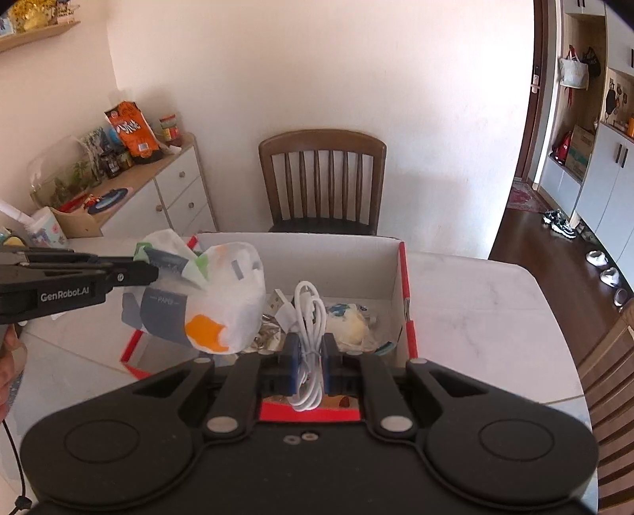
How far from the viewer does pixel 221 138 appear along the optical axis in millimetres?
1055

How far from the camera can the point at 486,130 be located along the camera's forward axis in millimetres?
864

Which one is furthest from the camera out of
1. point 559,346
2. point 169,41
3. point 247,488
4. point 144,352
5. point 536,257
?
point 536,257

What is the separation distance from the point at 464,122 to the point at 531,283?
733mm

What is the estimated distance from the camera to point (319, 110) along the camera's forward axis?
938 mm

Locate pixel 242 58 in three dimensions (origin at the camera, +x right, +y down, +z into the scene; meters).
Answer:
(-0.240, -0.750, 0.823)

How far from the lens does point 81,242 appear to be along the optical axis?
620 millimetres

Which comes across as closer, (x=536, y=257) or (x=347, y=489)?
(x=347, y=489)

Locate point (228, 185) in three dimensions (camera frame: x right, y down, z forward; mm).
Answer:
(-356, -367, 1202)

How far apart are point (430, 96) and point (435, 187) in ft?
1.21

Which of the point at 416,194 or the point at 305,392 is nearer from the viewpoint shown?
the point at 305,392

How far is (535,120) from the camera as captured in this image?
1.93 meters

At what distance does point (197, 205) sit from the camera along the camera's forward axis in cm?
114.9

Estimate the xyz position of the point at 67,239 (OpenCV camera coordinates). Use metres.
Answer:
(-0.702, -0.089, 0.635)

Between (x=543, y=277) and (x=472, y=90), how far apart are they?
135.5 centimetres

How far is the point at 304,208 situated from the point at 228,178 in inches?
13.74

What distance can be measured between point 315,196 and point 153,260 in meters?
1.01

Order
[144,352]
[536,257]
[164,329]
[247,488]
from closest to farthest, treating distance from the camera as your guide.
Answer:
[247,488]
[164,329]
[144,352]
[536,257]

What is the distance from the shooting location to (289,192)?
1.14 m

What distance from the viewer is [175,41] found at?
0.77 m

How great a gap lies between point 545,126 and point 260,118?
105.62 inches

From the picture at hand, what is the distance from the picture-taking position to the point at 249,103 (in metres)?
0.94

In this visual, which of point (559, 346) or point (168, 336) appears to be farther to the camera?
point (559, 346)
